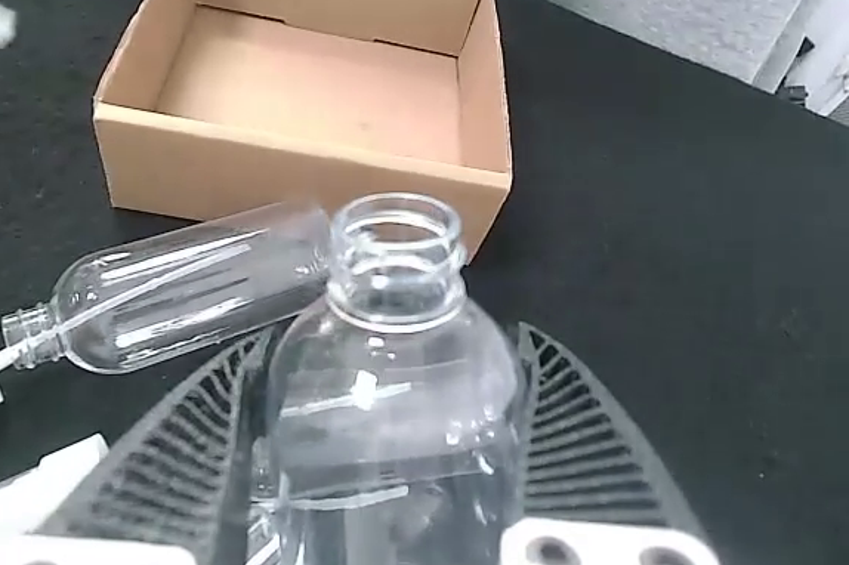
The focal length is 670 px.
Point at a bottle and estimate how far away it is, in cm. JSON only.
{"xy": [397, 382], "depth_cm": 10.5}
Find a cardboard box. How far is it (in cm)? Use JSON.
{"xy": [289, 64], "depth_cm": 33.6}
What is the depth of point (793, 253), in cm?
31.6
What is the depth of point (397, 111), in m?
0.33
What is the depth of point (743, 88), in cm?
38.9
